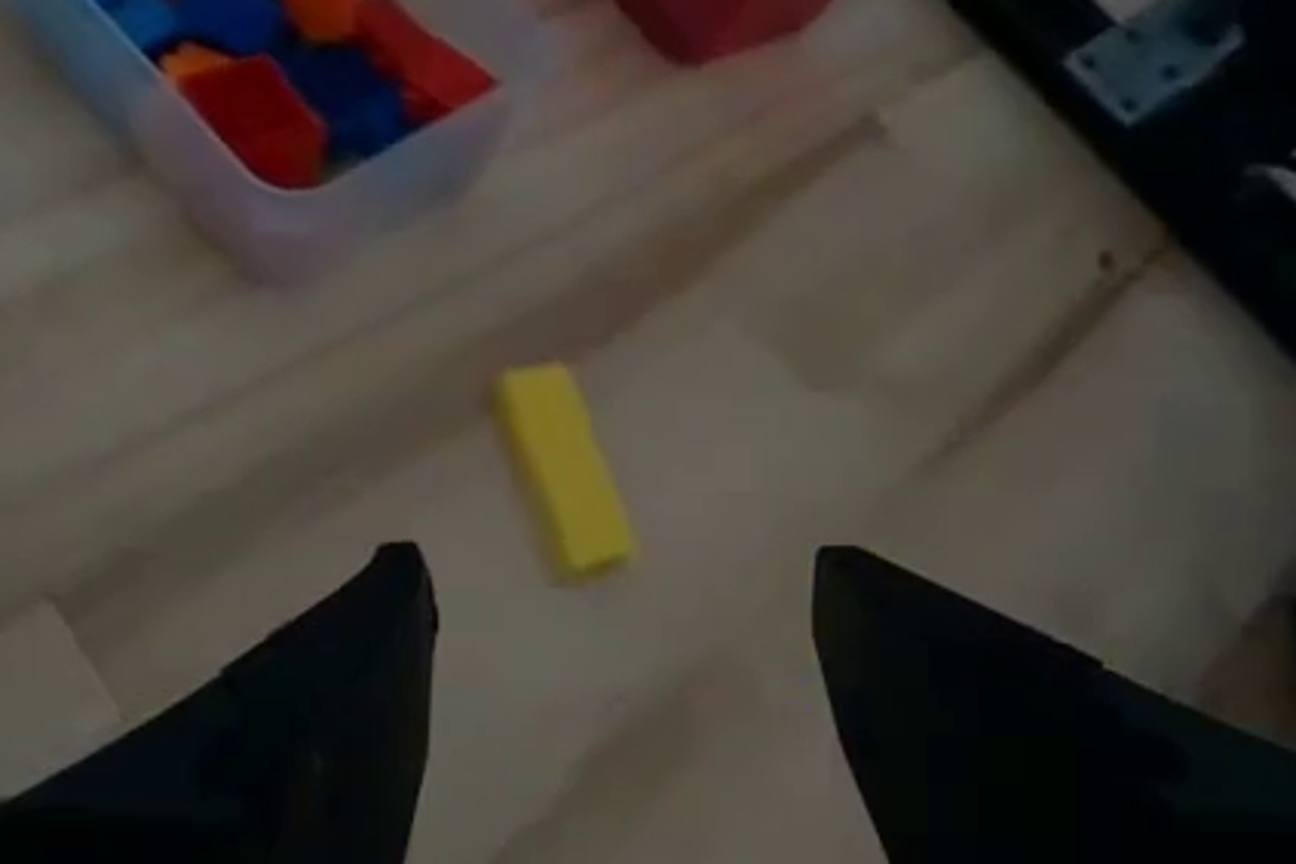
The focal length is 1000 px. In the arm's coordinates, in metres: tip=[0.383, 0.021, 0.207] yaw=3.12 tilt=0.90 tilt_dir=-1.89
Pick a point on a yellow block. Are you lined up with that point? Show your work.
Yellow block: at (565, 470)
Going straight down, the gripper lands at: (326, 811)
Offset right in the image ≈ 0.067 m
Offset up in the image ≈ 0.108 m
Image right, in the arm's axes = (cos(yaw), sin(yaw)) = (cos(3.12), sin(3.12)) = (-1.000, 0.022)
Image up, in the arm's axes = (-sin(yaw), cos(yaw)) = (-0.022, -1.000)
Move = offset right × image right + offset up × image up = 0.067 × (-1.000, 0.022) + 0.108 × (-0.022, -1.000) = (-0.069, -0.107) m
Target = tip + move = (0.383, 0.021) + (-0.069, -0.107) = (0.314, -0.086) m
Length of the move = √((-0.069)² + (-0.107)²) = 0.127 m
Lined up (within 0.02 m)? 0.127 ≥ 0.02, so no
